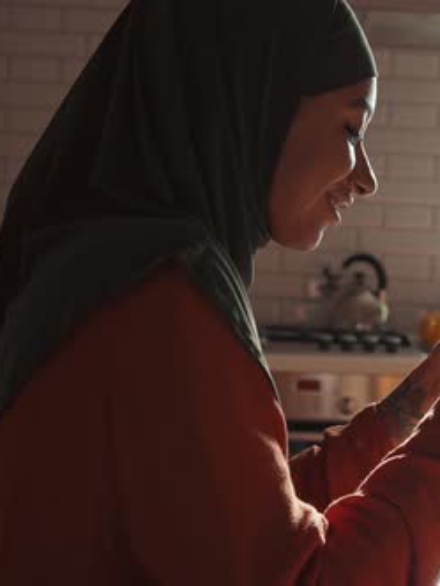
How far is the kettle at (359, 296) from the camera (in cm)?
308.8
